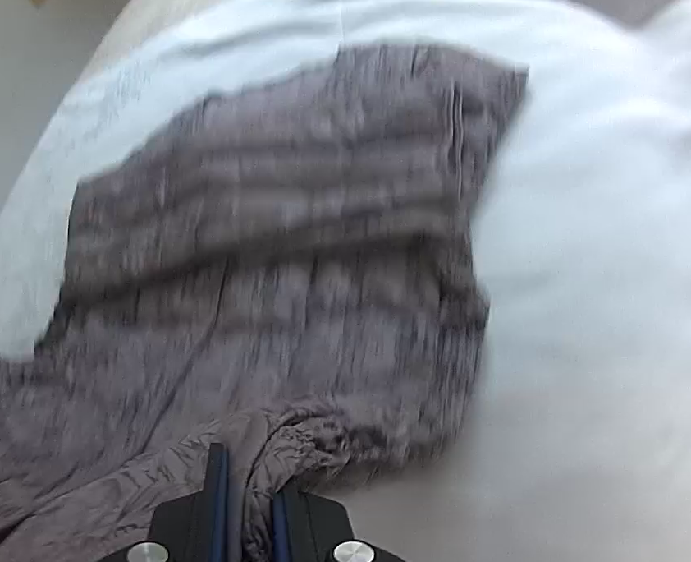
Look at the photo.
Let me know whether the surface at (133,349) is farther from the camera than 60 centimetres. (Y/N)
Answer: N
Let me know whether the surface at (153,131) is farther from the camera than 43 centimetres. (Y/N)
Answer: Y
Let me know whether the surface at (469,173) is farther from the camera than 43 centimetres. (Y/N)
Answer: N
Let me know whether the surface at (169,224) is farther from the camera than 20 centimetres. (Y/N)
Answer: Y
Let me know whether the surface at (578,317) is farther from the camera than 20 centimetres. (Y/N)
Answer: Y
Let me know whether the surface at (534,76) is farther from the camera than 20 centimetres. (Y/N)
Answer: Y
